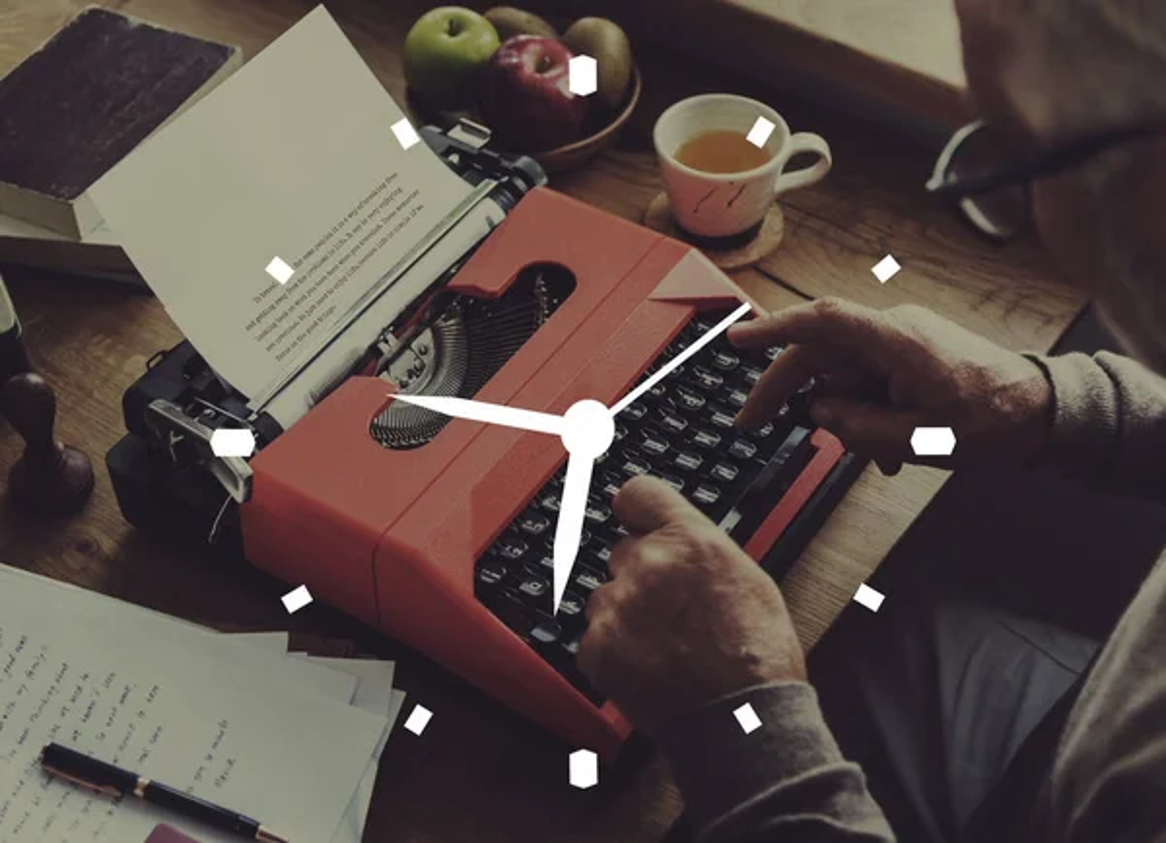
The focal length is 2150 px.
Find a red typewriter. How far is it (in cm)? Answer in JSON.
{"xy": [475, 480], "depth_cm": 113.7}
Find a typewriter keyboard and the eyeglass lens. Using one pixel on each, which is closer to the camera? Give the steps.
Typewriter keyboard: at (661, 451), depth ≈ 117.7 cm
Eyeglass lens: at (997, 201), depth ≈ 93.0 cm
Depths: 93.0 < 117.7
Closer: eyeglass lens
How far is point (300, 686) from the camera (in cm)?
113.1
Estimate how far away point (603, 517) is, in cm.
114.6
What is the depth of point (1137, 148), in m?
0.862
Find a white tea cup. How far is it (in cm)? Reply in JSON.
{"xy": [731, 189], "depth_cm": 130.0}
